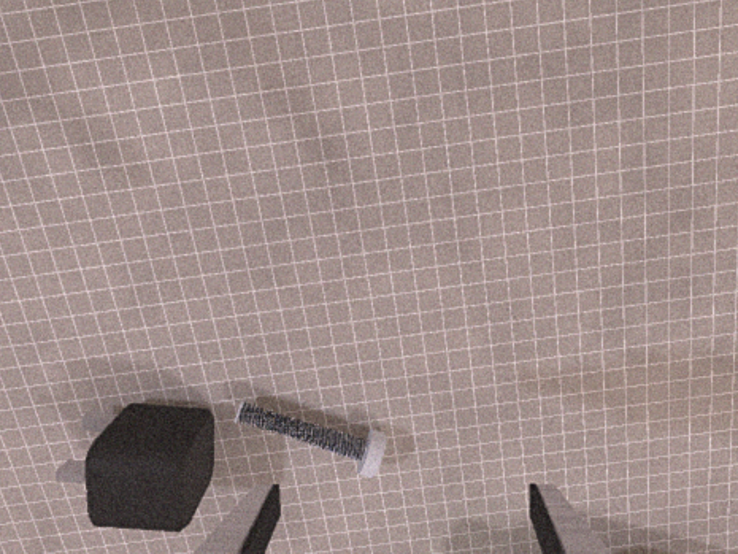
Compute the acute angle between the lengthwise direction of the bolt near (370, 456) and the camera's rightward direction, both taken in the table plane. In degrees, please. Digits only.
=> 20
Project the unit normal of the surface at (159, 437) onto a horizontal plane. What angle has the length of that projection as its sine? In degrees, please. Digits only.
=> 87
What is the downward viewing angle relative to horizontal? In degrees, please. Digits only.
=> 73
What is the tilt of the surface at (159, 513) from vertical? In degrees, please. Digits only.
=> 90
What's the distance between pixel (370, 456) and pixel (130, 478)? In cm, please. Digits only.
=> 8.9
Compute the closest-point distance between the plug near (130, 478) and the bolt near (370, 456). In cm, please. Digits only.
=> 1.1
